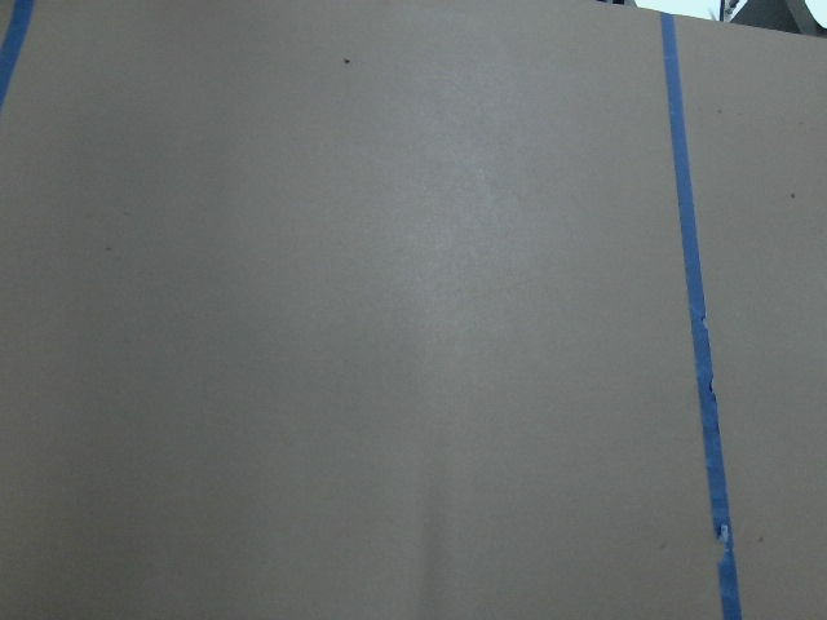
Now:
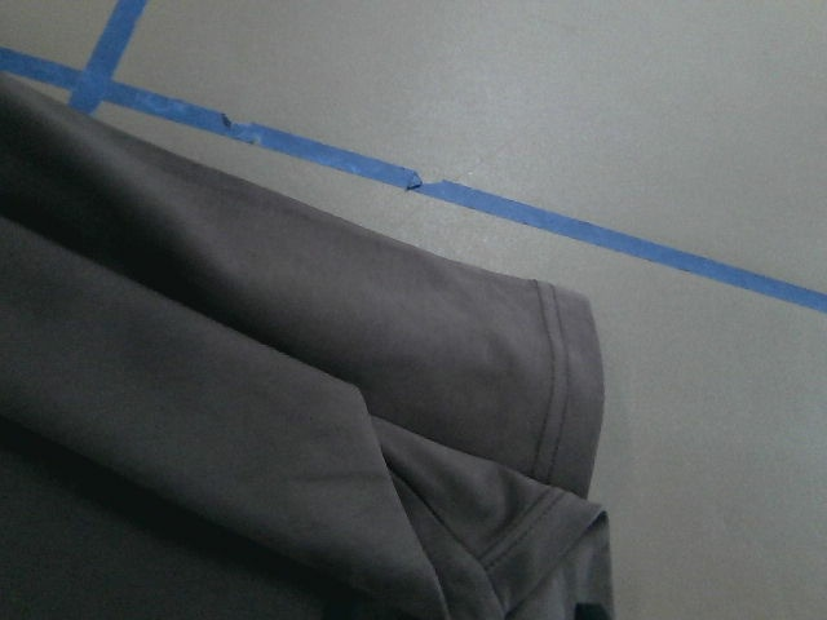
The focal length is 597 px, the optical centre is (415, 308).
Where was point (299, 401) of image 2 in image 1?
out of view
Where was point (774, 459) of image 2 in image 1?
out of view
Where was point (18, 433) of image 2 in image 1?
out of view
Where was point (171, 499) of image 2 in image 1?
out of view
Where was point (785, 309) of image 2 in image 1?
out of view
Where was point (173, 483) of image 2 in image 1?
out of view
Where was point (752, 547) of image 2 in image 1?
out of view
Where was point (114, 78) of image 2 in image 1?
out of view
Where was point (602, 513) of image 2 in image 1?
out of view
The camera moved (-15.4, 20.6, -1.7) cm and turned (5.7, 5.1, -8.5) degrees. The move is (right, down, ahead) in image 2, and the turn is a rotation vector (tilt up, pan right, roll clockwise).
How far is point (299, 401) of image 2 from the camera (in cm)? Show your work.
In image 1: out of view, so can't triangulate
Depth: about 17.9 cm
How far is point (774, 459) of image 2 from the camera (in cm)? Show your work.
In image 1: out of view, so can't triangulate
Depth: about 24.6 cm
